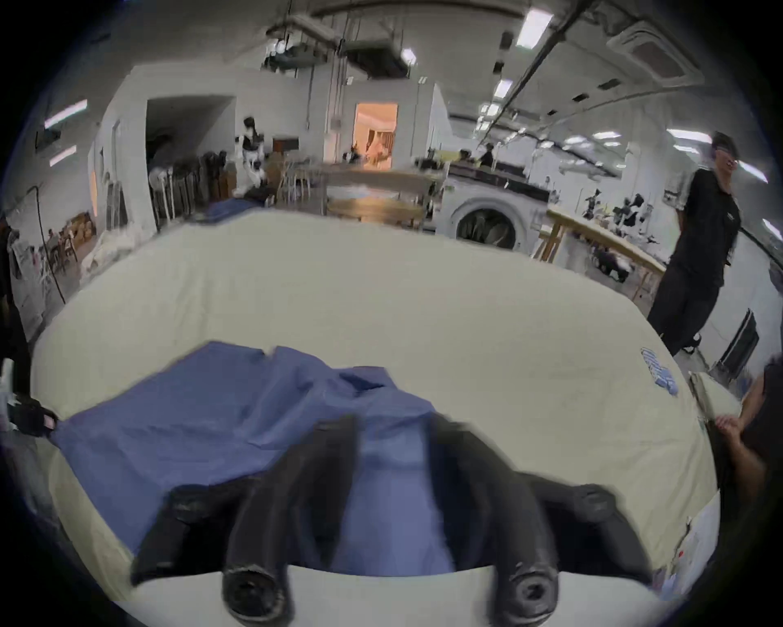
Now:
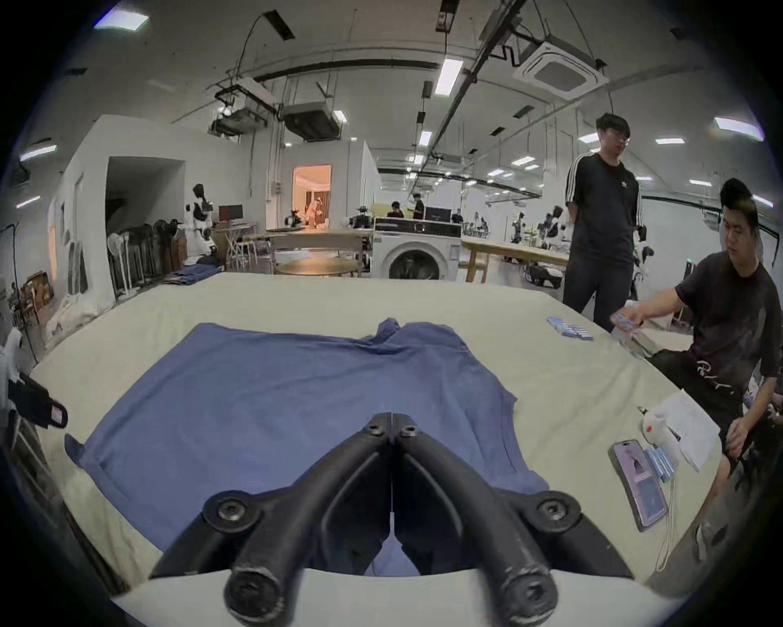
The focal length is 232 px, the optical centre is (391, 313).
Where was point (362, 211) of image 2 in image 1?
[430, 153]
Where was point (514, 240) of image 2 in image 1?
[586, 216]
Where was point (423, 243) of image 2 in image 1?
[502, 202]
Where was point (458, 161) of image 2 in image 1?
[535, 118]
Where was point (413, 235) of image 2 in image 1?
[492, 191]
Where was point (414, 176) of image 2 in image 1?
[486, 127]
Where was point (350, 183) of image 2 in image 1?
[417, 125]
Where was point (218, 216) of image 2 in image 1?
[272, 147]
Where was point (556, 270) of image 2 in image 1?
[626, 263]
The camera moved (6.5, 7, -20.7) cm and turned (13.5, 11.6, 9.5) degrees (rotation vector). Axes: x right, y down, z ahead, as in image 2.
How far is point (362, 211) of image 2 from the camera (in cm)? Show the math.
Same point in image 1: (430, 153)
Lens distortion: too large to triangulate
Estimated depth ≈ 271.2 cm
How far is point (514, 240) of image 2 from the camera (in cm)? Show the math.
Same point in image 1: (586, 216)
Lens distortion: too large to triangulate
Estimated depth ≈ 578.8 cm
